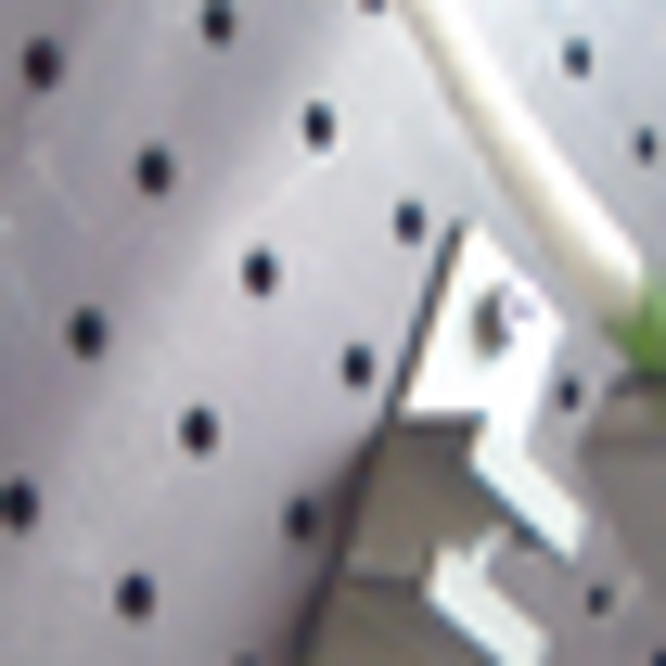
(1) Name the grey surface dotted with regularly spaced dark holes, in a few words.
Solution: A perforated panel, like pegboard
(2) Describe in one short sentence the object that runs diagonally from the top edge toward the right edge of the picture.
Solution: It is a pale, cream-coloured rod or tube.
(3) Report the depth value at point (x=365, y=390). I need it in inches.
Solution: approx. 10.1 inches
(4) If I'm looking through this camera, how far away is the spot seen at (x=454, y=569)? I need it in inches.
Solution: approx. 9.0 inches
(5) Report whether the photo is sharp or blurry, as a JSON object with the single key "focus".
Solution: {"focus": "blurry"}
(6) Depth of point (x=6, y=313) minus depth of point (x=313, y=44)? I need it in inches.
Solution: approx. -1.4 inches
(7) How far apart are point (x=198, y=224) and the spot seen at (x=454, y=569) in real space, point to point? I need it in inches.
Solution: approx. 2.5 inches
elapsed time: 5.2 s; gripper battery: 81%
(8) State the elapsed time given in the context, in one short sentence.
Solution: The elapsed time is 5.2 s.
